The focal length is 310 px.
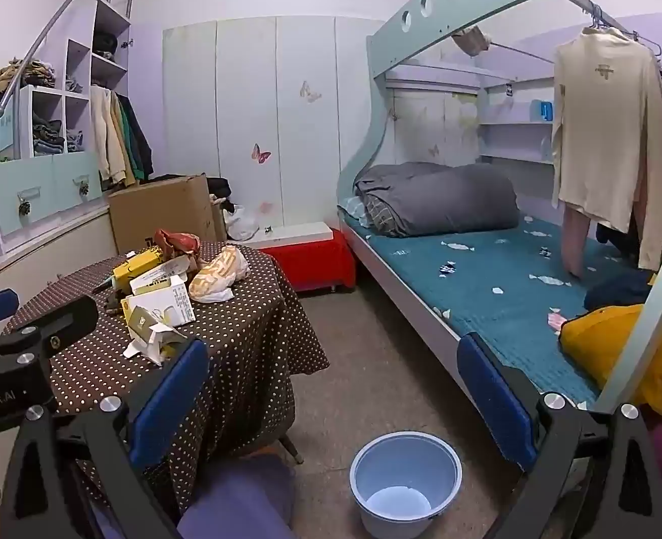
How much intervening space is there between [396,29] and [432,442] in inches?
69.81

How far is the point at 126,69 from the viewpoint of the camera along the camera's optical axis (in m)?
1.336

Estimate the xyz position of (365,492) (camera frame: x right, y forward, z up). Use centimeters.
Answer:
(8.9, 68.2, -60.3)

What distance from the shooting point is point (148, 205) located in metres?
1.176

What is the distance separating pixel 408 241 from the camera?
1.469 meters

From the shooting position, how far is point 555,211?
4.990ft

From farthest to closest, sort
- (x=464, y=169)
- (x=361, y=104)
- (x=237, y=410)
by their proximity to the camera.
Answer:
(x=361, y=104) → (x=464, y=169) → (x=237, y=410)

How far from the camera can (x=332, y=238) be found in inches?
70.56

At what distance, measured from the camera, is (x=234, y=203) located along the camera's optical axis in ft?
6.320

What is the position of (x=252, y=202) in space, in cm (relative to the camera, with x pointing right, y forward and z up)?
(-50.7, 194.9, 42.9)

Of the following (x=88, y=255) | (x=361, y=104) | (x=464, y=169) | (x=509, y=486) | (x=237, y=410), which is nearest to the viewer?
(x=237, y=410)

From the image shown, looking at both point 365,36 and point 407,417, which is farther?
point 365,36

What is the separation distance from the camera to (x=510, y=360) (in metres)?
0.603

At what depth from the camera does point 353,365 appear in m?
1.297

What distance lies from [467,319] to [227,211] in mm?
1467

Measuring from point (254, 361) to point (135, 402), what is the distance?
341mm

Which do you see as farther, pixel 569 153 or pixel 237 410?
pixel 569 153

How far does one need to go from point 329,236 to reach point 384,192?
421 mm

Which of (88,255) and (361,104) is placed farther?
(361,104)

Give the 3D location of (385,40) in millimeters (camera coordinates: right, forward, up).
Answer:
(311, 1415, 1303)

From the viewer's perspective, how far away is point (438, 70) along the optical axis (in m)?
1.781

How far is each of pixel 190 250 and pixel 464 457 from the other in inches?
37.52

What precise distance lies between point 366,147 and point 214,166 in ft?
3.280
